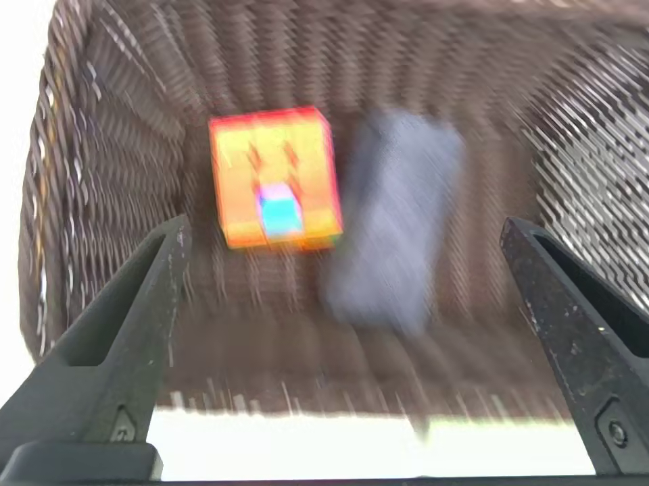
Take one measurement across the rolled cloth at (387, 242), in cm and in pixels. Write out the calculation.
Actual size ≈ 12.1 cm
Endpoints: (369, 323), (418, 115)
Size in pixels = √((418 − 369)² + (323 − 115)²) = 214 px
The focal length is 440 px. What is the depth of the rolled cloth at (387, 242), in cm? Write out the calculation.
Distance from the camera = focal length × actual size ÷ size in pixels = 440 × 12.1 ÷ 214 = 24.9 cm
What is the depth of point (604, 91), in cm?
23.9
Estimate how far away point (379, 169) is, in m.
0.240
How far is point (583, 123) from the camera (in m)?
0.255
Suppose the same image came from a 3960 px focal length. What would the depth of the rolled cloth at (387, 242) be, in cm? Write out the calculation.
Distance from the camera = focal length × actual size ÷ size in pixels = 3960 × 12.1 ÷ 214 = 223.9 cm
